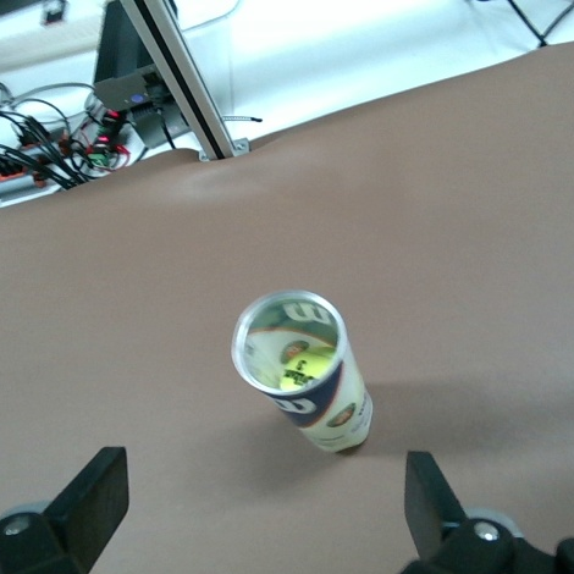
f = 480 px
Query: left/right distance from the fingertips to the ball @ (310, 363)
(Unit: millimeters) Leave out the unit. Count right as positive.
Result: 21
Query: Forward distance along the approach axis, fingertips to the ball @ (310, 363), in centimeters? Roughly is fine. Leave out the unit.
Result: 20
